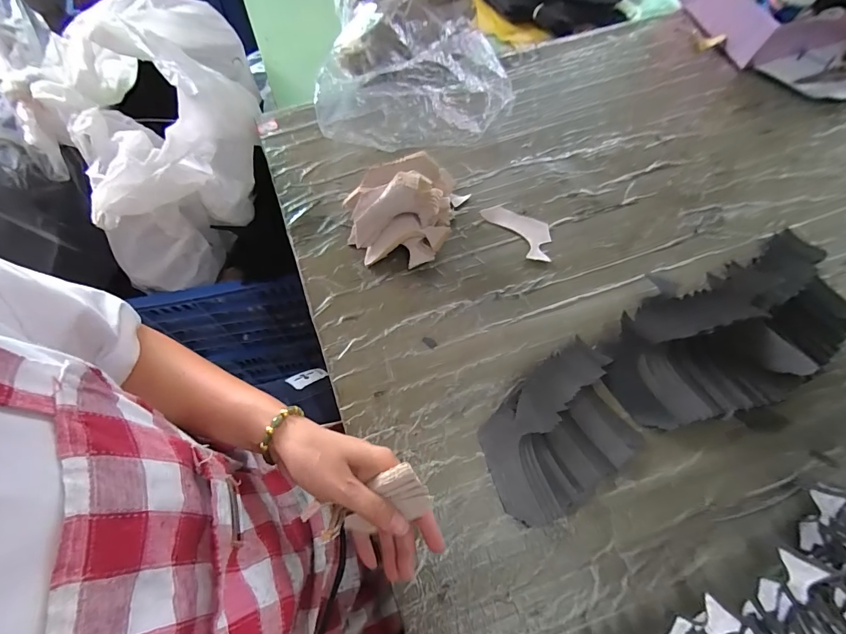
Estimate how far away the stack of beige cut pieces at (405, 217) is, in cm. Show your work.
Edge pixels: (345, 197), (469, 197)
Physical size ≈ 14.1 cm
Size in pixels = 469 - 345 = 124 px
Focal length ≈ 410 px
Distance = focal length × physical size / size in pixels = 410 × 14.1 / 124 = 46.6 cm
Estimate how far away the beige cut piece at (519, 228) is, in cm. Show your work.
Edge pixels: (491, 207), (550, 261)
Physical size ≈ 9.6 cm
Size in pixels = √((550 - 491)² + (261 - 207)²) = 80 px
Distance = focal length × physical size / size in pixels = 410 × 9.6 / 80 = 49.2 cm
